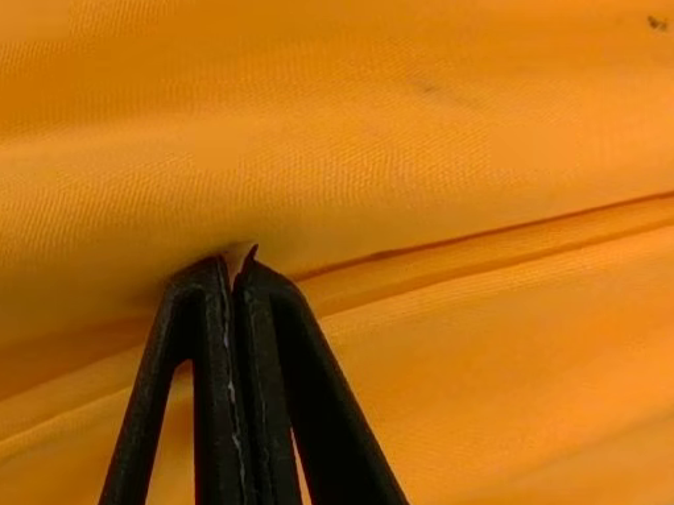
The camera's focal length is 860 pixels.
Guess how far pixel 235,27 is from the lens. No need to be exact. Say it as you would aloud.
one hundred thirty-five millimetres
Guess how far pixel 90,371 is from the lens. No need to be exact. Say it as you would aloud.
one hundred thirty-one millimetres
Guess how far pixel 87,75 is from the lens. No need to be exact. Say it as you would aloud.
one hundred twenty-seven millimetres
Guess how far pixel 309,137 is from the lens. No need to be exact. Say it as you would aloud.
one hundred thirty-seven millimetres
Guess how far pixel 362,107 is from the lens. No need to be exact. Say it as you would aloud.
one hundred forty-four millimetres
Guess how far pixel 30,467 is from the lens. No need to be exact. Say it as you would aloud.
one hundred twenty-four millimetres
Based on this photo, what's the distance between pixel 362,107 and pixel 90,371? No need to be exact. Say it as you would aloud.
sixty millimetres
